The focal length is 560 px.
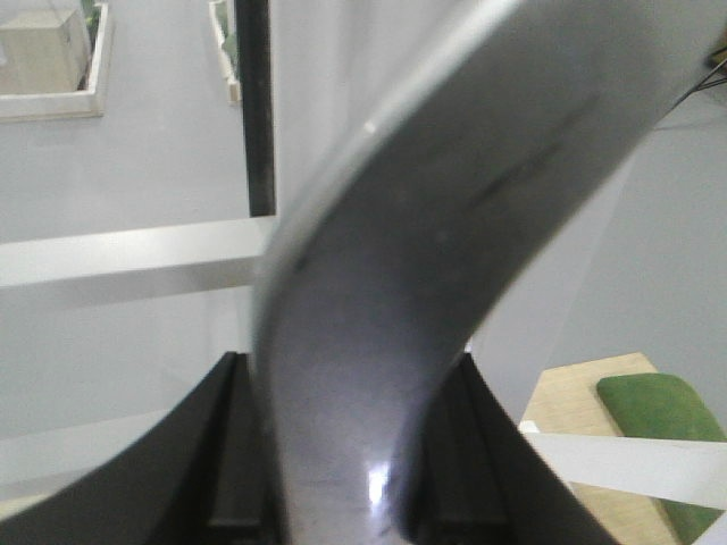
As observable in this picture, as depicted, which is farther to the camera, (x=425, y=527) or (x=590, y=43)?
(x=425, y=527)

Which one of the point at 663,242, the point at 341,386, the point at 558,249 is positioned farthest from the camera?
the point at 663,242

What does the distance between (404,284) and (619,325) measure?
61.86 inches

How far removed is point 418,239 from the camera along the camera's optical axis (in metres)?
0.065

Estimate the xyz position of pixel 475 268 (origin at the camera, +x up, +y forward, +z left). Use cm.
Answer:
(-0.3, 6.9, -1.5)

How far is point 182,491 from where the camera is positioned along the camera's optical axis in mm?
71

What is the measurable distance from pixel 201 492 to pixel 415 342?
0.037 meters

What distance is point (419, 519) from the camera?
3.45 inches

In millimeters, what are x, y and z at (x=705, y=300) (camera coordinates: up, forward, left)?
(-148, 1541, -972)

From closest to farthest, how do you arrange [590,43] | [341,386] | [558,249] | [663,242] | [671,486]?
[590,43]
[341,386]
[558,249]
[671,486]
[663,242]

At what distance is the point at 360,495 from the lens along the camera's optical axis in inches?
3.54

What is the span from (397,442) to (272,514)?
0.022 metres

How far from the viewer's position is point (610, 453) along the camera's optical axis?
2.892ft

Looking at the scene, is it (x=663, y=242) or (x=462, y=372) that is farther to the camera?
(x=663, y=242)

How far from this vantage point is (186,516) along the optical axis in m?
0.073

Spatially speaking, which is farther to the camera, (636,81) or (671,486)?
(671,486)

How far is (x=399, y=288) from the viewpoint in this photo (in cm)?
6.9

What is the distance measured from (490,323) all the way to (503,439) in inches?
7.24

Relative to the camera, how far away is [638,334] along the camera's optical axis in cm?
144.3

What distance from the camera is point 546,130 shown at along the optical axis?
0.198ft

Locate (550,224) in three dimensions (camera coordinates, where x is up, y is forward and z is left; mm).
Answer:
(3, 68, -24)

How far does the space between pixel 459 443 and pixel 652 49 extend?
58 millimetres
